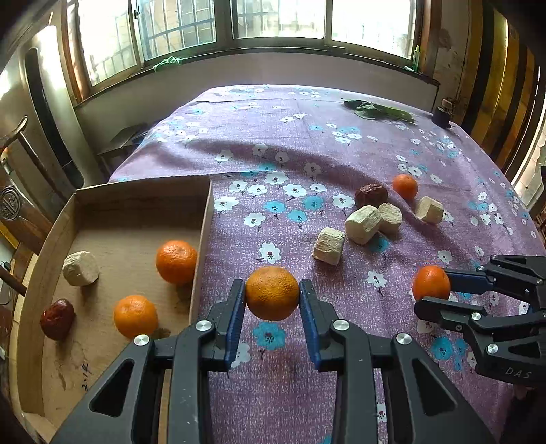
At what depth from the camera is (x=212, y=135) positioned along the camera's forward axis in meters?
0.33

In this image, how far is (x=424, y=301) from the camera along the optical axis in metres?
0.11

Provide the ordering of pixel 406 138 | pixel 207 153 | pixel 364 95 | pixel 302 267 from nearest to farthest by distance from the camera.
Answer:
pixel 302 267 < pixel 207 153 < pixel 406 138 < pixel 364 95

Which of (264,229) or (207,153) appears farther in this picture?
(207,153)

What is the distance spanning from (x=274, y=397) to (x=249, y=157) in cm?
26.9

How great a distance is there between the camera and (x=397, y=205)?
20.9cm

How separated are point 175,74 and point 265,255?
137.0 cm

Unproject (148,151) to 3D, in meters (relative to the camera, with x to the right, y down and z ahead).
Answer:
(-0.210, -0.133, 0.292)

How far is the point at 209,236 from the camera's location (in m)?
0.19

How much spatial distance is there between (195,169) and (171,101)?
1.25m

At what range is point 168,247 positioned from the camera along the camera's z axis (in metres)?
0.15

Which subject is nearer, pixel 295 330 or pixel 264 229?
pixel 295 330

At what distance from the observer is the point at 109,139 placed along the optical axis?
1216 millimetres

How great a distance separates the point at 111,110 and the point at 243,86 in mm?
1322

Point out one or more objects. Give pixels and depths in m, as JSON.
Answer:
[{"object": "flowered cloth", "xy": [307, 150], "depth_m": 0.248}, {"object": "cardboard box", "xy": [201, 239], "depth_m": 0.152}, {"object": "mandarin", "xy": [272, 293], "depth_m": 0.108}]

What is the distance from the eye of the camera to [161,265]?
0.466 feet

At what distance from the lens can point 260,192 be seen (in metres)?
0.23

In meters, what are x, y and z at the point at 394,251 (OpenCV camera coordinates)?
(0.117, 0.020, 0.177)
